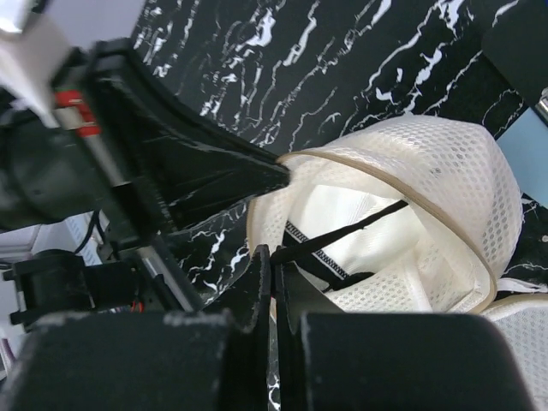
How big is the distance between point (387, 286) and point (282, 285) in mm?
145

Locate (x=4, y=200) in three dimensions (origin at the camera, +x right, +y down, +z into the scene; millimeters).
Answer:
(-132, -4, 161)

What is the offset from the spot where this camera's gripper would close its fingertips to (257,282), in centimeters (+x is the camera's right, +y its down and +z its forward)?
(-0.4, 0.2, -5.0)

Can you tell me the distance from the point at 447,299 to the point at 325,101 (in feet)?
0.665

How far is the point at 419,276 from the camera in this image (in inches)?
8.60

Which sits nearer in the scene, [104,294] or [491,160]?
[491,160]

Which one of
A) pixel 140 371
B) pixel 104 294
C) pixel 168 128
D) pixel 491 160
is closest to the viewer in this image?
pixel 140 371

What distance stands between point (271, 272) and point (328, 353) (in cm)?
7.8

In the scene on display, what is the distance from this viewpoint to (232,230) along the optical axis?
1.264 ft

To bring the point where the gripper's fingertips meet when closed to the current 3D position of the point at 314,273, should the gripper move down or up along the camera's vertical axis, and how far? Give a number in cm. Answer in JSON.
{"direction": "down", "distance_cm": 3.0}

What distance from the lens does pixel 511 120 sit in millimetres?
238

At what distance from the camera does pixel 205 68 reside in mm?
413

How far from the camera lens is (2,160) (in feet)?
0.508

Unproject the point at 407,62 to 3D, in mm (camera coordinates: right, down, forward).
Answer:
(109, -123, 279)

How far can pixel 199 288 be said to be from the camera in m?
0.416

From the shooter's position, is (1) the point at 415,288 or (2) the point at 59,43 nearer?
(2) the point at 59,43

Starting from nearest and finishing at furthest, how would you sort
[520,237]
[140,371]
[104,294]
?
[140,371]
[520,237]
[104,294]

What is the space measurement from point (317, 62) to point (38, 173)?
0.856ft

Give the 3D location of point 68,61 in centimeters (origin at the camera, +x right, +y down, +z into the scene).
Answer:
(-8.8, -6.2, 13.9)

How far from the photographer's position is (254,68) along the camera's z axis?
370mm

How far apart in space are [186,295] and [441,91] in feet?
1.187

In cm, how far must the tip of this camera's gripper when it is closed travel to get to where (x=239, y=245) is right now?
23.4

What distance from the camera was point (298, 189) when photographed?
0.231m

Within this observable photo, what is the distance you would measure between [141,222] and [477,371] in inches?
7.04

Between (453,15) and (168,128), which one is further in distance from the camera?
(453,15)

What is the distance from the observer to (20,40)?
0.385ft

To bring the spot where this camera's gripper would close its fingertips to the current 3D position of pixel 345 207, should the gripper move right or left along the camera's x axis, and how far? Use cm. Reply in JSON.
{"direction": "right", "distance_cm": 5.0}
